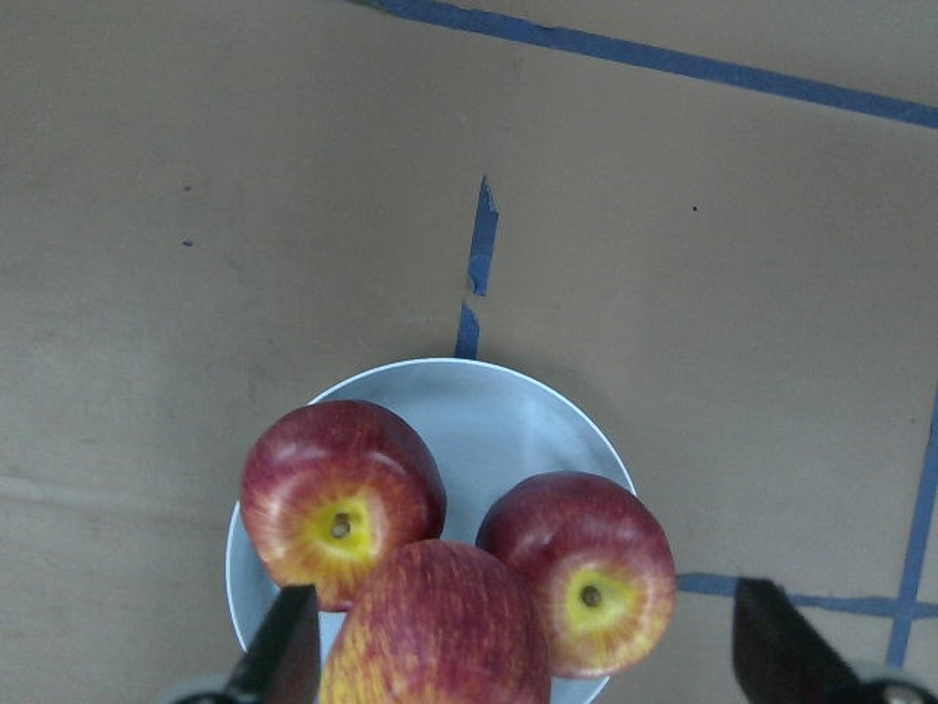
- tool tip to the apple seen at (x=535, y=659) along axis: 4 cm
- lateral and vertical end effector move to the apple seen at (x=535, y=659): 1 cm to the right, 4 cm down
